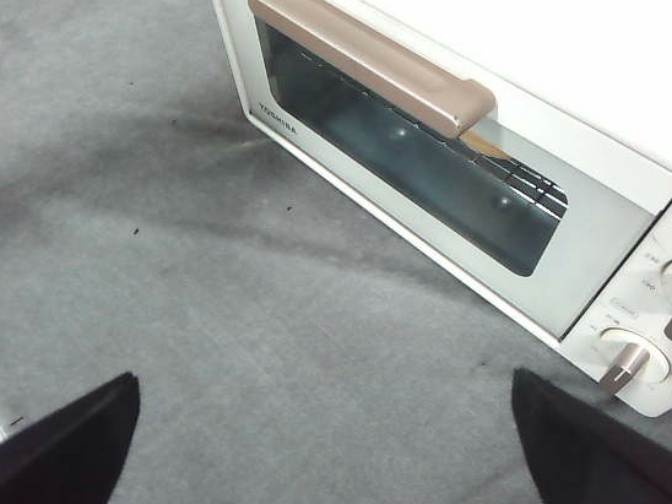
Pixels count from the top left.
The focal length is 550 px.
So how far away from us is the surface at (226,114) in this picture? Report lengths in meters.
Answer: 0.508 m from the camera.
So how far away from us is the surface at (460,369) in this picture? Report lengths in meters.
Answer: 0.375 m from the camera.
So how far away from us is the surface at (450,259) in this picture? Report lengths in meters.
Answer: 0.389 m from the camera.
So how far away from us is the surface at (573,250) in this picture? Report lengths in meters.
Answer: 0.281 m from the camera.
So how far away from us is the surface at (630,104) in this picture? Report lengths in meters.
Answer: 0.216 m from the camera.
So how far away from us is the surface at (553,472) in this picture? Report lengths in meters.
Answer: 0.104 m from the camera.
